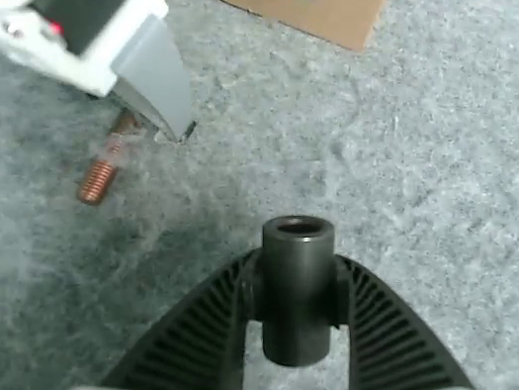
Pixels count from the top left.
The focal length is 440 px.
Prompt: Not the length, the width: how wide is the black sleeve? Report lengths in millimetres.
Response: 19 mm

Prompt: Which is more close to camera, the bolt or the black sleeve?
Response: the black sleeve

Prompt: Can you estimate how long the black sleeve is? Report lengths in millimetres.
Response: 39 mm

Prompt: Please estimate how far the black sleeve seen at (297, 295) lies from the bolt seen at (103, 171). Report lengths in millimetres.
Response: 110 mm

